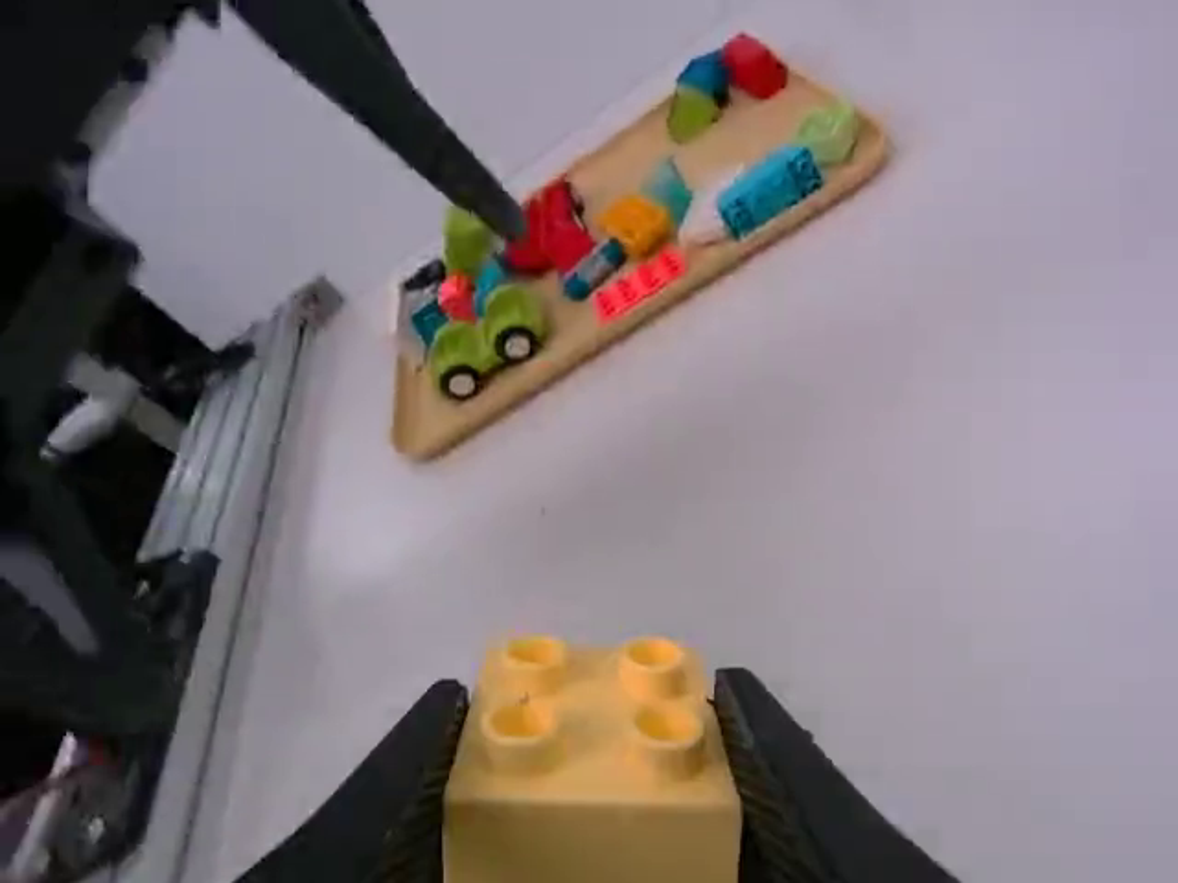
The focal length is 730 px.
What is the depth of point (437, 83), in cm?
70.4
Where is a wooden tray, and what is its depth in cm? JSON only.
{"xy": [431, 424], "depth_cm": 51.9}
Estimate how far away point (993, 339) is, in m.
0.309
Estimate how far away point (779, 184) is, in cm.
42.3
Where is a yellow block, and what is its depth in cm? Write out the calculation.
Pixel: (635, 219)
Edges: (619, 240), (656, 202)
Apparent span = √((656 - 619)² + (240 - 202)²) = 53 px
Actual span ≈ 3.7 cm
Distance = focal length × actual span / apparent span = 730 × 3.7 / 53 = 51.0 cm
